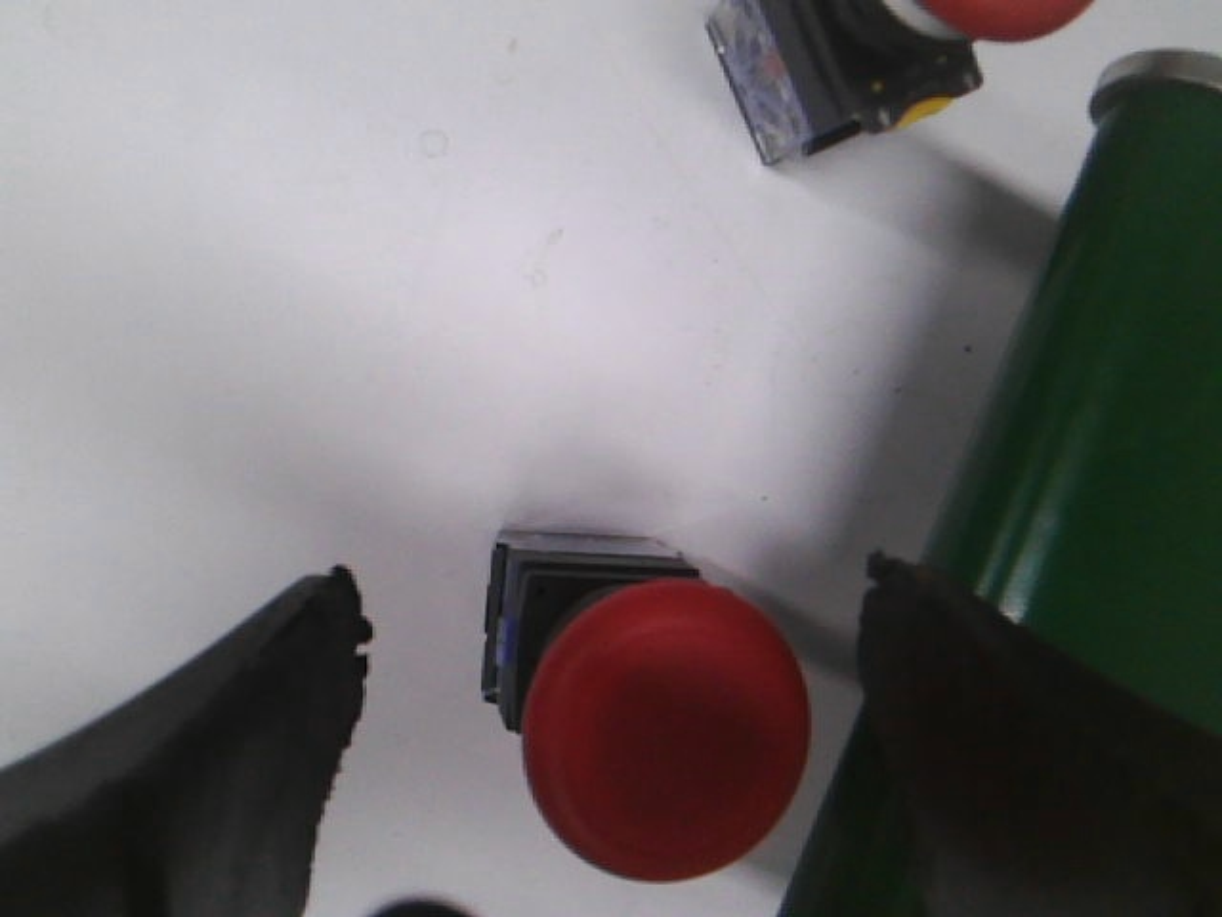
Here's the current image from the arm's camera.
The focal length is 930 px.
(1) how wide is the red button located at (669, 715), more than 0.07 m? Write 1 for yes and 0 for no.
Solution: 0
